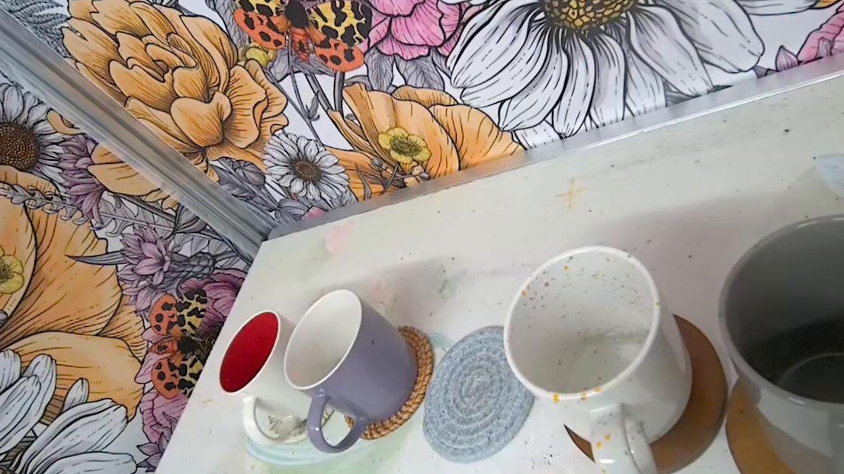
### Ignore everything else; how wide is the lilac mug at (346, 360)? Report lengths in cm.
Around 8.9 centimeters across.

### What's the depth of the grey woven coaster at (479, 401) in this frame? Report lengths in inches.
That's 16.4 inches.

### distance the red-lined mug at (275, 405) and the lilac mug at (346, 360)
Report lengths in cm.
Straight line: 13.0 centimeters.

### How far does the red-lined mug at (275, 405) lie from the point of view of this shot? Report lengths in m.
Roughly 0.486 meters.

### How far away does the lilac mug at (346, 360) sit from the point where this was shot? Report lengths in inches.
Depth: 15.8 inches.

